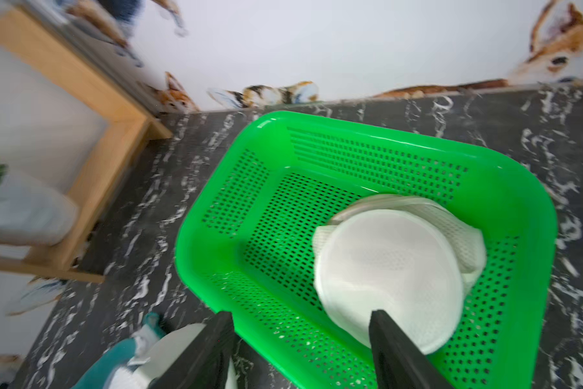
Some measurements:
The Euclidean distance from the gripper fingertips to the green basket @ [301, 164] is 0.325m.
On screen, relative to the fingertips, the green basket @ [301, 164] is higher.
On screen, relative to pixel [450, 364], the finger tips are higher.
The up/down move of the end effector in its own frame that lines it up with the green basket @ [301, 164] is 0.041m down.
